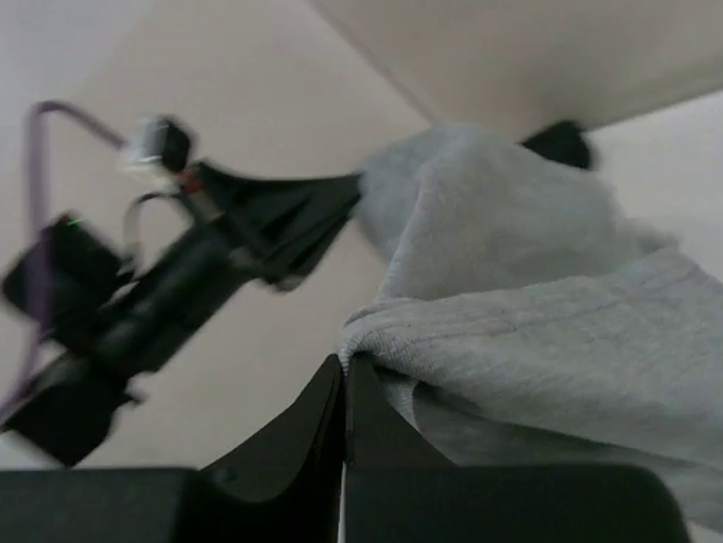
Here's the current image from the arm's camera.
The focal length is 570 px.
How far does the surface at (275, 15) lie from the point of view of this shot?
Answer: 89.0 centimeters
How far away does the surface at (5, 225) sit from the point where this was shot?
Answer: 70.6 centimeters
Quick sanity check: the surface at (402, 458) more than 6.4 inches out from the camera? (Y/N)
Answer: N
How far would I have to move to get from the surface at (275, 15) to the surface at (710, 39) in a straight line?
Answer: 60.0 centimeters
